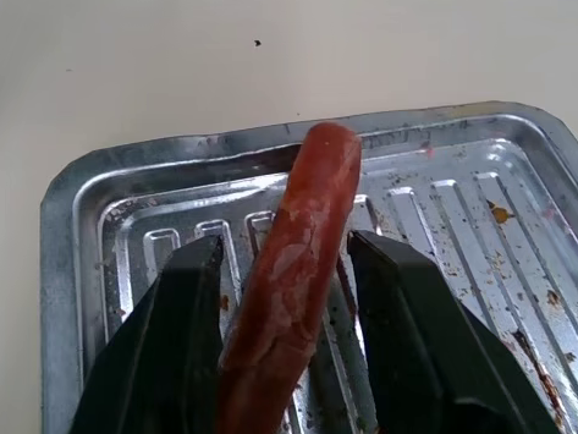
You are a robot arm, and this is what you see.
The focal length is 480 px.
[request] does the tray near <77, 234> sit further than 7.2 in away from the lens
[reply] Nope
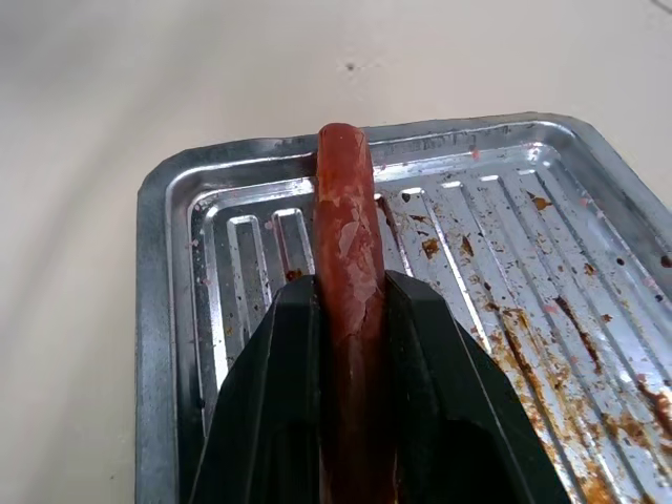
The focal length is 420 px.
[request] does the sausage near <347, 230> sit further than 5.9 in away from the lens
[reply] Nope
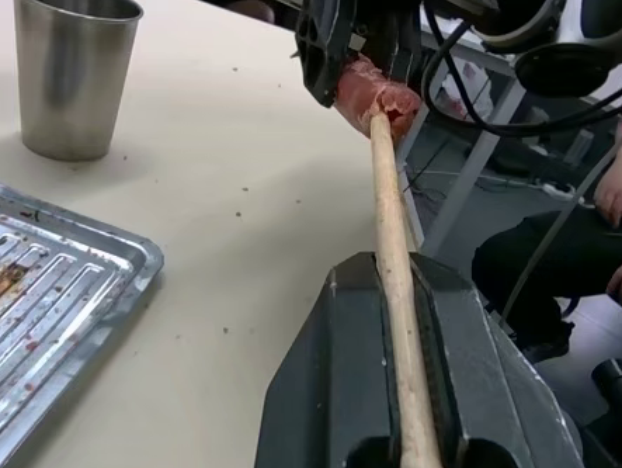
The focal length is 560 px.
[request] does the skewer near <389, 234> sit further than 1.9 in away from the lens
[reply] Yep
